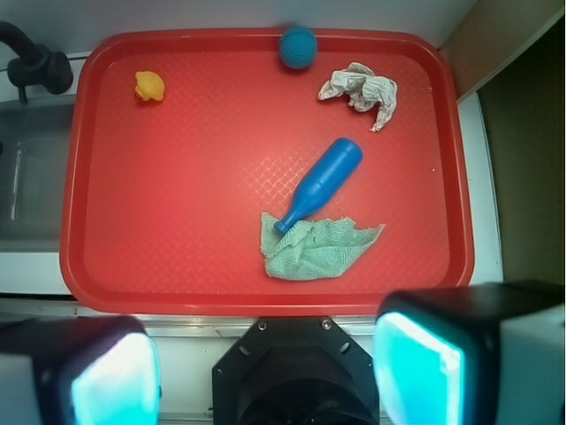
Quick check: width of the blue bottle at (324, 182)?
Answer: approximately 3.5cm
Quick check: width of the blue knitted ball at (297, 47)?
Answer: approximately 4.4cm
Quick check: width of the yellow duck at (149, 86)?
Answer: approximately 3.1cm
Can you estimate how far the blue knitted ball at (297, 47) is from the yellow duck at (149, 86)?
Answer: approximately 17.0cm
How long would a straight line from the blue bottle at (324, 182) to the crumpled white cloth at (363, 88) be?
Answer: approximately 11.3cm
